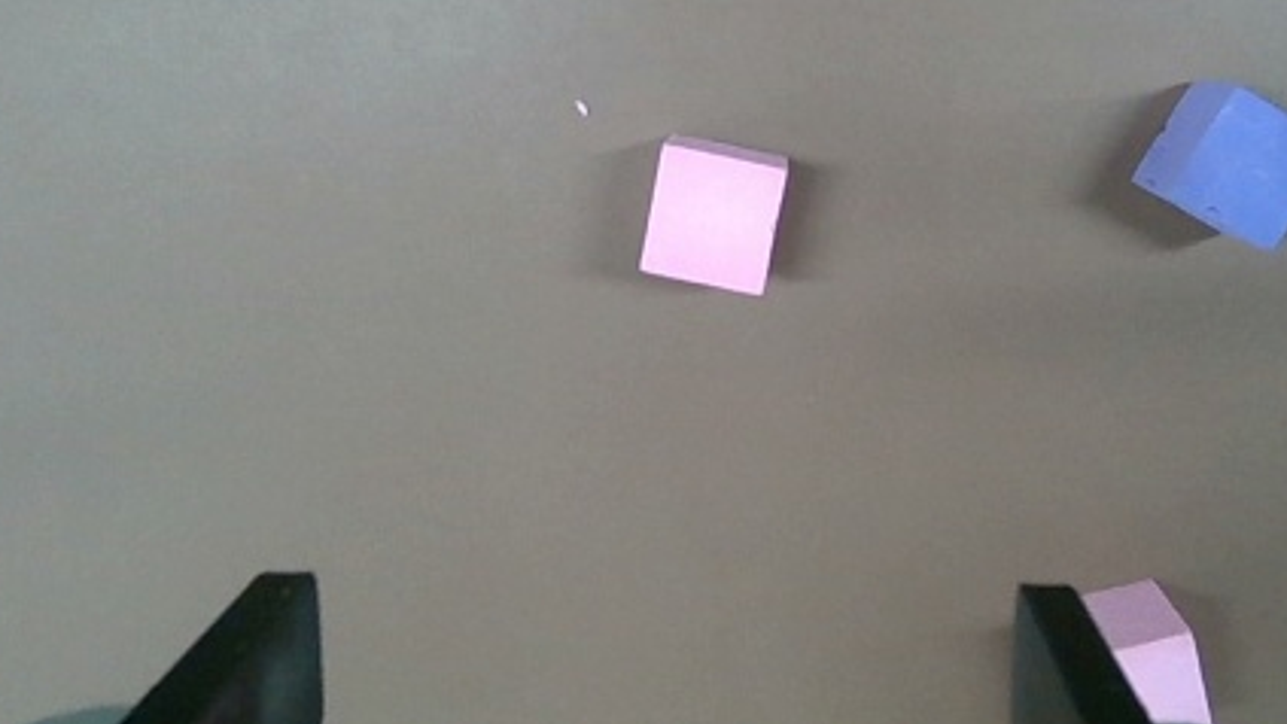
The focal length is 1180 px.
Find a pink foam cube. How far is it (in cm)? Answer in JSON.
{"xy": [1148, 634], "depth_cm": 59.2}
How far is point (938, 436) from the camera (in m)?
0.634
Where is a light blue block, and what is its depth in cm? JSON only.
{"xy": [1236, 162], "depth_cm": 55.4}
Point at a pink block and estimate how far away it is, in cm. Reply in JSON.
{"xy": [716, 193], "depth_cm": 55.8}
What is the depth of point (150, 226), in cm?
62.2
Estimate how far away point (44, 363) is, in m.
0.631
